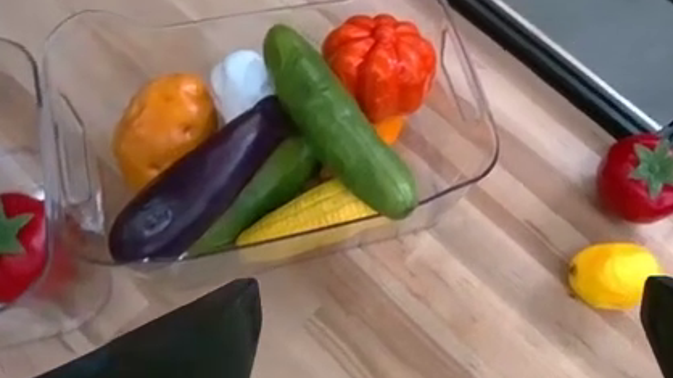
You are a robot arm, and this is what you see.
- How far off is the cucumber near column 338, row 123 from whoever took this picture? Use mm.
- Roughly 323mm from the viewpoint.
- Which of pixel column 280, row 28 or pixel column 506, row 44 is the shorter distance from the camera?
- Pixel column 280, row 28 is closer to the camera.
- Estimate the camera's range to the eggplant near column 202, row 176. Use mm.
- Looks like 337mm.
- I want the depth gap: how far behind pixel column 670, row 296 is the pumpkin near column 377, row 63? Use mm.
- Just about 270mm.
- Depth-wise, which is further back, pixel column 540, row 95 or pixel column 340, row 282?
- The farther one is pixel column 540, row 95.
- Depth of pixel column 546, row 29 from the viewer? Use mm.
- Around 1552mm.
